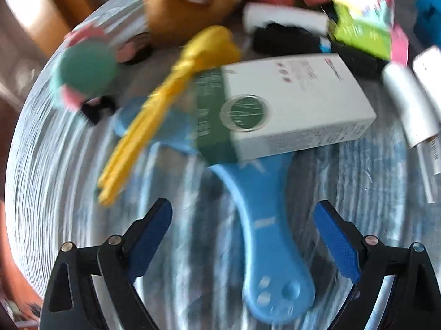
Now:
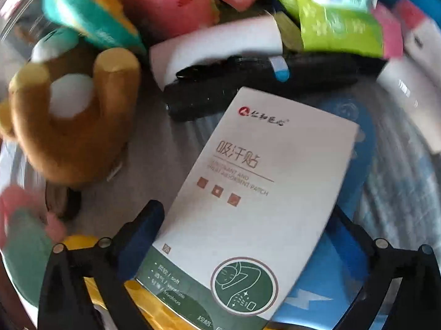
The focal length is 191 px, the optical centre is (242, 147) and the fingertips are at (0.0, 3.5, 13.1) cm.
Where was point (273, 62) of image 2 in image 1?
[321, 39]
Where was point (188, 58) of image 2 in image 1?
[271, 17]
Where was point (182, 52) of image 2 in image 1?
[268, 13]
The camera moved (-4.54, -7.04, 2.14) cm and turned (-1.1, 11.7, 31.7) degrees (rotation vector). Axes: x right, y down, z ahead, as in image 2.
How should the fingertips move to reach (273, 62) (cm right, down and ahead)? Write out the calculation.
Match in image 1: (321, 39)
Lens distortion: large, but it mostly cancels out here
Without the rotation = (321, 39) rotated by (1.1, -11.7, -31.7) degrees = (214, 23)
Disparity in x = 214 - 273 = -59 px
Pixels from centre = 214 - 242 = -28 px
Depth = (focal length * move right - pixels from centre * move ahead) / disparity = (191 * (-4.54) - (-28) * 2.14) / (-59) = (-867.14 - (-59.92)) / (-59) = -807.22 / (-59) = 13.7 cm
Right of the camera: about 2.4 cm
Down from the camera: about -6.6 cm
Offset = (right, down, depth) - fingertips = (2.4, -6.6, 13.7) - (0.0, 3.5, 13.1) = (2.4, -10.1, 0.6) cm
Between the fingers? no
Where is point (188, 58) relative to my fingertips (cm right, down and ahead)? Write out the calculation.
Match in image 1: (271, 17)
Lens distortion: too large to triangulate
Depth by eye: about 15.2 cm
Right of the camera: about -4.8 cm
Down from the camera: about -7.9 cm
Offset = (right, down, depth) - fingertips = (-4.8, -7.9, 15.2) - (0.0, 3.5, 13.1) = (-4.8, -11.4, 2.1) cm
Between the fingers? no
